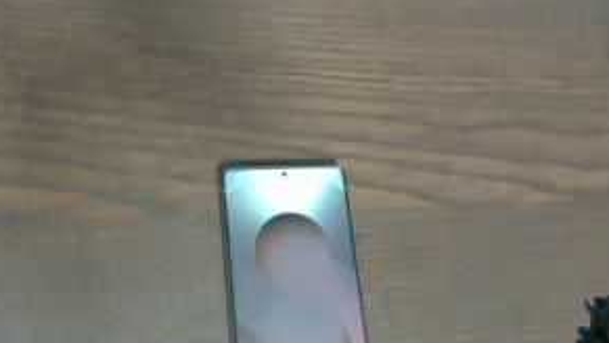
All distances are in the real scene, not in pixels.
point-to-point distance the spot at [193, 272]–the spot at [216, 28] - 6.1 in
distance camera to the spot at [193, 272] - 15.1 in
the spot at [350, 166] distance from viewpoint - 17.1 in
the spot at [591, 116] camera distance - 20.2 in
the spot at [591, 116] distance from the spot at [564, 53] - 2.0 in
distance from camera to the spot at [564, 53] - 20.5 in
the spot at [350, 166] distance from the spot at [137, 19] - 6.4 in
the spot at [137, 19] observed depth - 16.1 in
